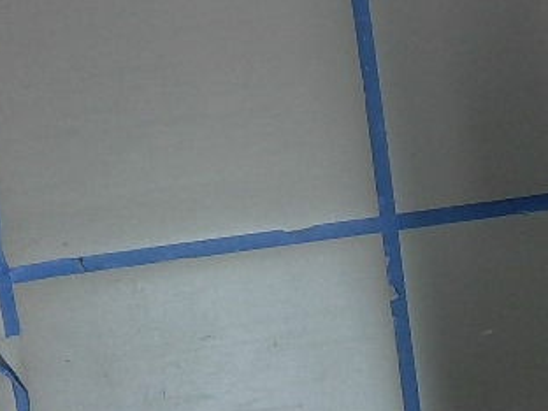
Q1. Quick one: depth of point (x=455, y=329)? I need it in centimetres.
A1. 49 cm

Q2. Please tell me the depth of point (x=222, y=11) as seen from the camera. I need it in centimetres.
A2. 50 cm

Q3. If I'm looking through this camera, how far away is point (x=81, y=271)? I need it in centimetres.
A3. 51 cm

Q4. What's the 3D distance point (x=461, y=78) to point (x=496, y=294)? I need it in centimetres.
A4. 13 cm

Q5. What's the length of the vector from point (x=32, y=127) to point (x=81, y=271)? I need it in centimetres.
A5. 9 cm

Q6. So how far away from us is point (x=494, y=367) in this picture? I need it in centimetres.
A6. 49 cm

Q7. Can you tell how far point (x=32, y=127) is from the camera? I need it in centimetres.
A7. 51 cm

